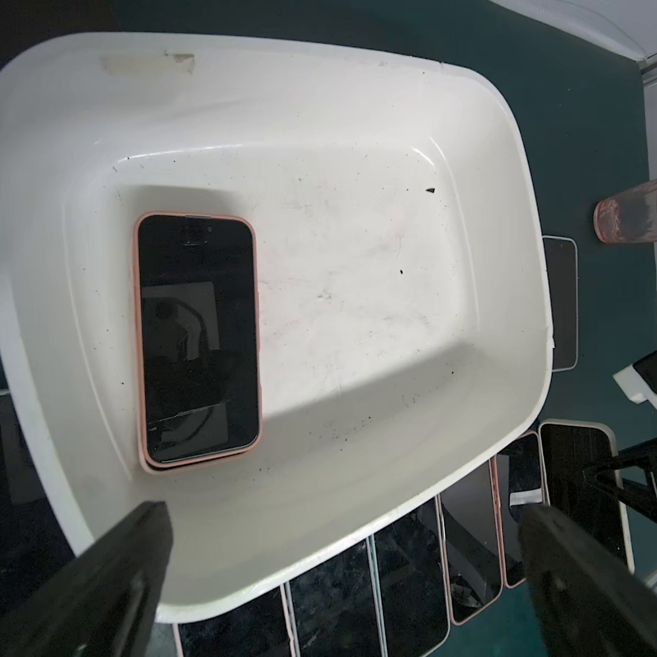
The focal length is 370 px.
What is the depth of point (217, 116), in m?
0.237
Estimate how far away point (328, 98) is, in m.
0.255
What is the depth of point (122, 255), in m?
0.235
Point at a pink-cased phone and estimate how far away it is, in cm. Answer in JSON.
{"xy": [199, 335], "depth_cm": 23.4}
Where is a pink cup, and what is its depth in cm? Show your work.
Location: (639, 211)
Edge pixels: (638, 185), (644, 242)
Span in pixels = √((644 - 638)² + (242 - 185)²) = 57 px
True span ≈ 6.5 cm
Distance from the camera = focal length · true span / span in pixels = 370 · 6.5 / 57 = 42.2 cm
